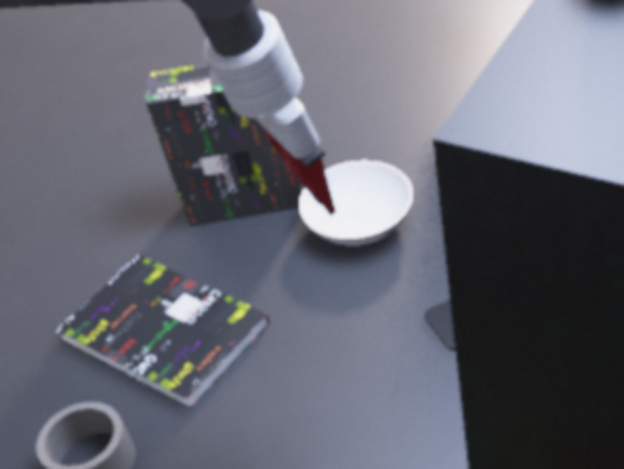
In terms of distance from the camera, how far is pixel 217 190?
1380 millimetres

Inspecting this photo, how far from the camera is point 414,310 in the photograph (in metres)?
1.243

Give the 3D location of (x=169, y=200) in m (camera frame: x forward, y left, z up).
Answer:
(1.467, 0.196, 0.045)

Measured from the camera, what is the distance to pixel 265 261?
134.8 centimetres

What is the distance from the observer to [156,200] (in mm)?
1472

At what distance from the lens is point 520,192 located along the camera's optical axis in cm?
65.6

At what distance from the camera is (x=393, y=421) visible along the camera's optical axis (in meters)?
1.129

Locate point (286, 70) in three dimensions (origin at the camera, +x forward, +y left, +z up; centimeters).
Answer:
(84.4, 1.9, 13.0)

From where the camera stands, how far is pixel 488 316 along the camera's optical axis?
75.9 cm

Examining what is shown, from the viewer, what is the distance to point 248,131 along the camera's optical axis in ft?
4.328

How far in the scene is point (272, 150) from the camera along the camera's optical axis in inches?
52.81
